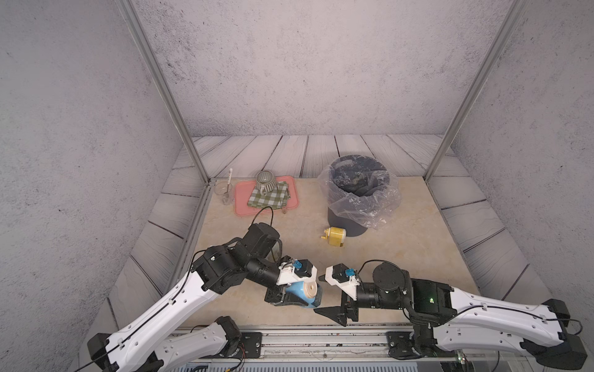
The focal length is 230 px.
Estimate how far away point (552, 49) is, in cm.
63.3
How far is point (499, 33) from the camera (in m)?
0.771
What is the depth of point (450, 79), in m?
0.895
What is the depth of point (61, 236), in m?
0.520
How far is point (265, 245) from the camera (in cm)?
50.2
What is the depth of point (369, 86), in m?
0.914
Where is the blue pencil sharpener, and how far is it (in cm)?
(307, 290), 55.6 cm
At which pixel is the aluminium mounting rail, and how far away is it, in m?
(247, 344), 0.744 m
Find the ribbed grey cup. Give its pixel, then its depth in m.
(266, 183), 1.112 m
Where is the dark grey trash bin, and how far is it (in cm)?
(357, 184), 97.4 cm
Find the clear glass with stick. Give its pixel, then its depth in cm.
(224, 188), 112.6 cm
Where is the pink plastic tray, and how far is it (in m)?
(243, 189), 1.188 m
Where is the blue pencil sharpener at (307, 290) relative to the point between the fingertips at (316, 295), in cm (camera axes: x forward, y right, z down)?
-3.9, -2.3, -2.7
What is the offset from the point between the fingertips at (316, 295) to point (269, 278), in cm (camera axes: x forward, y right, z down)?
-6.5, -10.9, -6.5
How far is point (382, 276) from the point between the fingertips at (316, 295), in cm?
19.5
